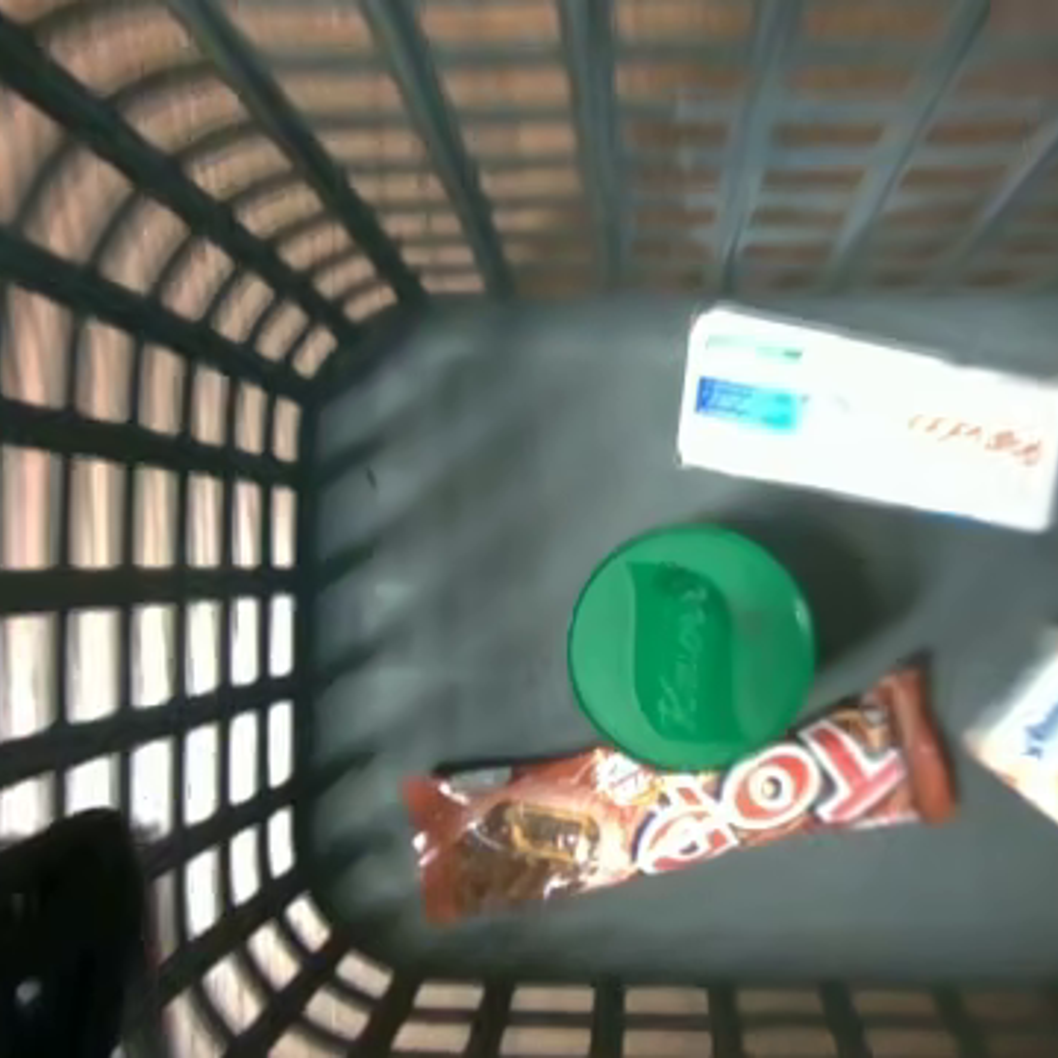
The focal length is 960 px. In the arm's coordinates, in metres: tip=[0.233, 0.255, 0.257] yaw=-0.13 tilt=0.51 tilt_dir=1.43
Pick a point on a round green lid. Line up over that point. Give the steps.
Round green lid: pixel (689, 630)
Going straight down, the gripper lands at: (611, 693)
Offset right in the picture ≈ 0.020 m
Offset up in the picture ≈ 0.016 m
Picture right, in the arm's axes = (cos(yaw), sin(yaw)) = (cos(-0.13), sin(-0.13)) = (0.992, -0.130)
Picture up, in the arm's axes = (-sin(yaw), cos(yaw)) = (0.130, 0.992)
Move = offset right × picture right + offset up × picture up = 0.020 × (0.992, -0.130) + 0.016 × (0.130, 0.992) = (0.022, 0.013) m
New position = tip + move = (0.233, 0.255) + (0.022, 0.013) = (0.255, 0.268) m
Length of the move = √(0.022² + 0.013²) = 0.026 m
Lined up before the move (within 0.02 m)? 0.026 ≥ 0.02, so no
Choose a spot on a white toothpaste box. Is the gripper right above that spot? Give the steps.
White toothpaste box: pixel (821, 409)
Going straight down, the gripper lands at: (611, 693)
Offset right in the picture ≈ 0.070 m
Offset up in the picture ≈ 0.087 m
Picture right, in the arm's axes = (cos(yaw), sin(yaw)) = (cos(-0.13), sin(-0.13)) = (0.992, -0.130)
Picture up, in the arm's axes = (-sin(yaw), cos(yaw)) = (0.130, 0.992)
Move = offset right × picture right + offset up × picture up = 0.070 × (0.992, -0.130) + 0.087 × (0.130, 0.992) = (0.081, 0.077) m
New position = tip + move = (0.233, 0.255) + (0.081, 0.077) = (0.314, 0.332) m
Length of the move = √(0.081² + 0.077²) = 0.112 m
Lined up (within 0.02 m)? 0.112 ≥ 0.02, so no
